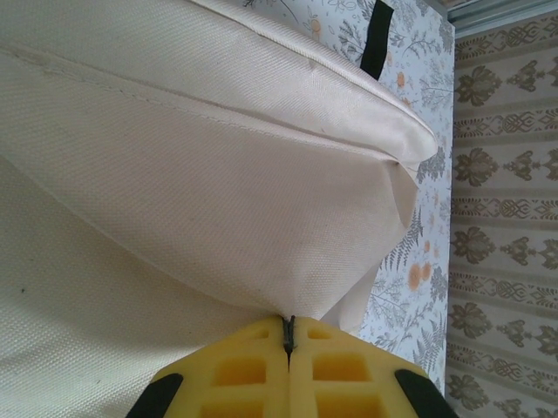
(1) Estimate the camera's range to the surface at [520, 91]. (Unit: meters) Return JSON.
Solution: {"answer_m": 0.545}
(2) What's the camera depth reading for the black strap at [377, 39]? (Unit: meters) Return JSON.
Solution: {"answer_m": 0.394}
(3) Say the depth of the surface at [313, 18]. (Unit: meters) Return JSON.
Solution: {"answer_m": 0.321}
(4) how far away is the surface at [517, 75] from the camera in this shot
(Unit: meters) Return JSON.
Solution: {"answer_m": 0.546}
(5) Between the surface at [496, 287] and the surface at [429, 68], which is at greater depth? Return JSON.
Solution: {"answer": "surface at [496, 287]"}
